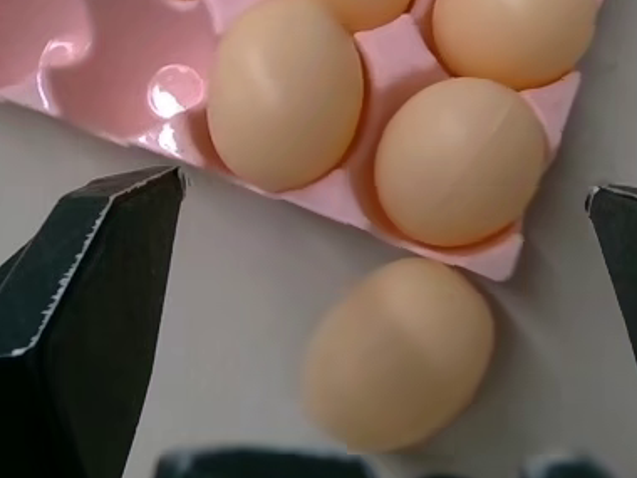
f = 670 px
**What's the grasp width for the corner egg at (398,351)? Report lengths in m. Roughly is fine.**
0.05 meters

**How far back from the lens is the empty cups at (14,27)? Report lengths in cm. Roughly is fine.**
22 centimeters

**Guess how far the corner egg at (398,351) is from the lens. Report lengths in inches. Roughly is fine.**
6 inches

